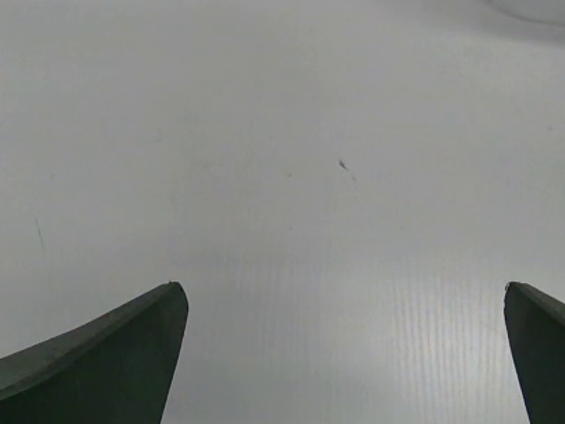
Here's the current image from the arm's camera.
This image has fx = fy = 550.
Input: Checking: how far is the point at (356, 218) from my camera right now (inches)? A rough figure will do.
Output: 13 inches
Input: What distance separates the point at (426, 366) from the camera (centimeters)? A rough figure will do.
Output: 31 centimeters
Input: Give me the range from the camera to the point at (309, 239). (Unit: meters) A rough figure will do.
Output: 0.33 meters
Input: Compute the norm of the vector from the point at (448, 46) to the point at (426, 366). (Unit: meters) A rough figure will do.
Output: 0.20 meters
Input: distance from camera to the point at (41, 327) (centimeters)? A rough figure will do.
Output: 33 centimeters
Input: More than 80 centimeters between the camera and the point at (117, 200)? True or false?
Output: false
